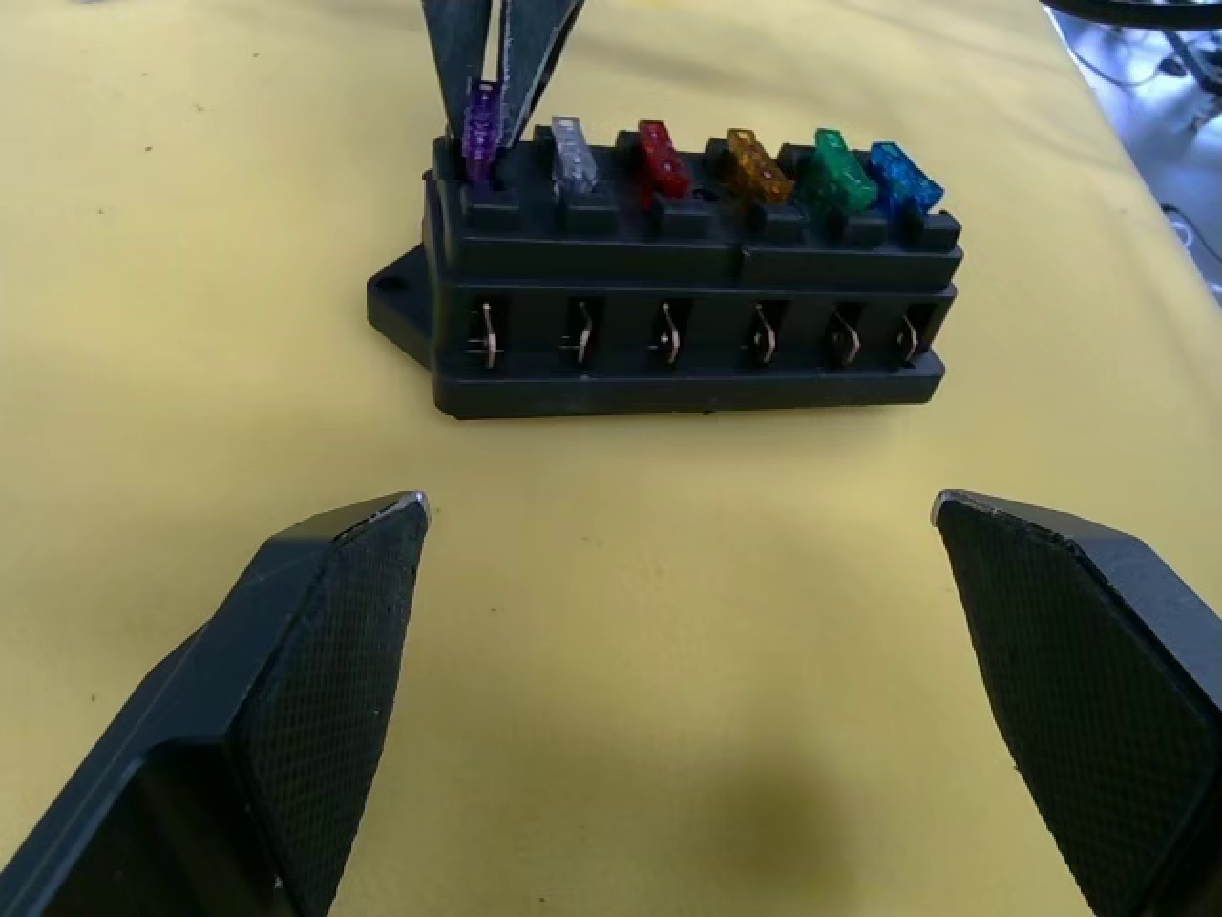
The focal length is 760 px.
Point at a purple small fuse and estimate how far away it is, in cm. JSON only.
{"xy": [482, 125], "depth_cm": 12.5}
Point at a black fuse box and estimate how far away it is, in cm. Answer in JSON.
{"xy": [613, 300], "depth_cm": 13.1}
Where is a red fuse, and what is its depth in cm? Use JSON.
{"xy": [663, 176], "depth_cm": 13.2}
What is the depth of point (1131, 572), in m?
0.070
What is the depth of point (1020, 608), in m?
0.081
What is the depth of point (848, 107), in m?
0.237
